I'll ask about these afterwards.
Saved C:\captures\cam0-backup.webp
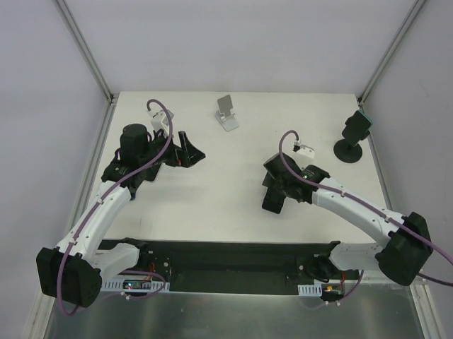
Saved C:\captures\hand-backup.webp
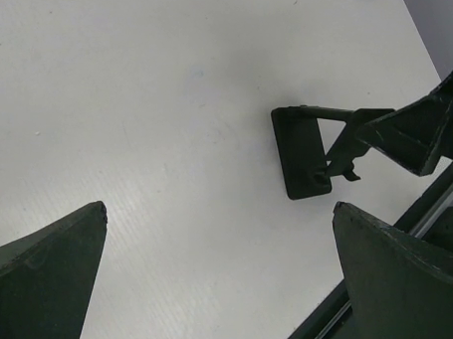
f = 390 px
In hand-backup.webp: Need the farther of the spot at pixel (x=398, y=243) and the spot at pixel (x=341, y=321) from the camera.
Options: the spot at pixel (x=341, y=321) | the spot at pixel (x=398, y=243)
the spot at pixel (x=341, y=321)
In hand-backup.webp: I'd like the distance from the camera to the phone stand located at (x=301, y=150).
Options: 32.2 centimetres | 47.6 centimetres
47.6 centimetres
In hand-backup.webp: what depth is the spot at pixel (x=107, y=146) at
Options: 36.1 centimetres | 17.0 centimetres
36.1 centimetres
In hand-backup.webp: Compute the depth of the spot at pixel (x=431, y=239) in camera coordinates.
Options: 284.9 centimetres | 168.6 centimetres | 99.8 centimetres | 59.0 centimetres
59.0 centimetres
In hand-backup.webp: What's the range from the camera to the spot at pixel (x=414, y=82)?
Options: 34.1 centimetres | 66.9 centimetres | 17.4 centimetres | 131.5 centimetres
66.9 centimetres
